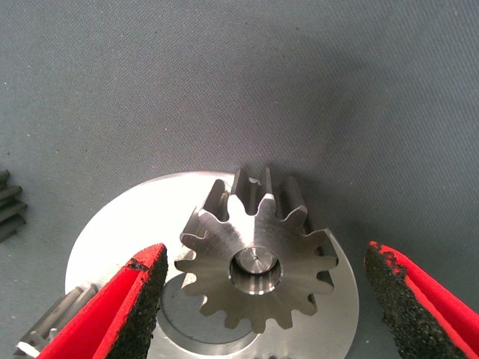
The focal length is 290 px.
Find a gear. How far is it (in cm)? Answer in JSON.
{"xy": [258, 263], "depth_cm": 9.5}
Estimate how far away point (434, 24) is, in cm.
10.4
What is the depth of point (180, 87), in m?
0.11
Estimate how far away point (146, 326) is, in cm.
7.4
